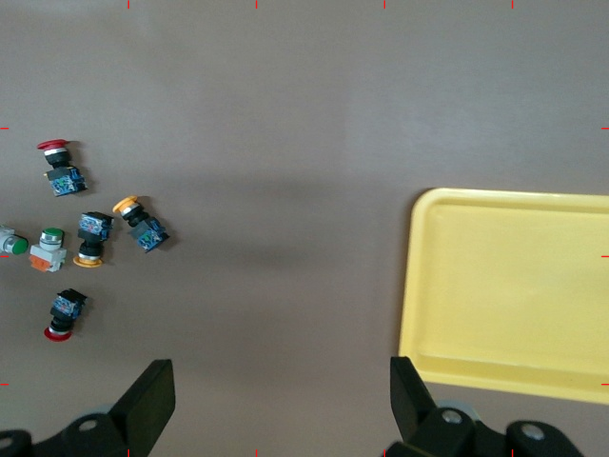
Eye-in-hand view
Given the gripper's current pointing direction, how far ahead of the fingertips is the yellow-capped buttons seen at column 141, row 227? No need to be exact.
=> 366 millimeters
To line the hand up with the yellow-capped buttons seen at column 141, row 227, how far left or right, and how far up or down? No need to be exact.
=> 222 millimeters left, then 21 millimeters up
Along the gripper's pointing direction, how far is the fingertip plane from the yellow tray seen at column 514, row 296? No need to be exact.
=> 313 millimeters
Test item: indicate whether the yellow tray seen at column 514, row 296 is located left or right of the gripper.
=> Right
